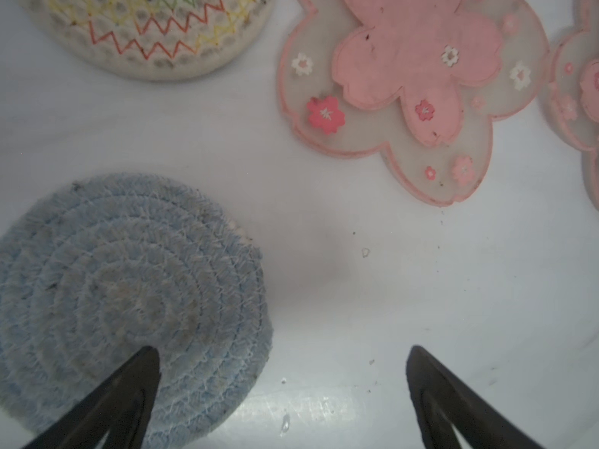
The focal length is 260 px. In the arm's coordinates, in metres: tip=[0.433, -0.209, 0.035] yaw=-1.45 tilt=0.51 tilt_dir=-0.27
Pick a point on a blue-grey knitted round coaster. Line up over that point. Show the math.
Blue-grey knitted round coaster: pixel (119, 303)
Where the gripper would land: (269, 334)
Offset right in the picture ≈ -0.061 m
Offset up in the picture ≈ 0.018 m
Picture right, in the arm's axes = (cos(yaw), sin(yaw)) = (cos(-1.45), sin(-1.45)) = (0.121, -0.993)
Picture up, in the arm's axes = (-sin(yaw), cos(yaw)) = (0.993, 0.121)
Move = offset right × picture right + offset up × picture up = -0.061 × (0.121, -0.993) + 0.018 × (0.993, 0.121) = (0.010, 0.063) m
Goal = tip + move = (0.433, -0.209) + (0.010, 0.063) = (0.443, -0.146) m
Distance to move = √(0.010² + 0.063²) = 0.064 m
Lined up already (within 0.02 m)? 0.064 ≥ 0.02, so no
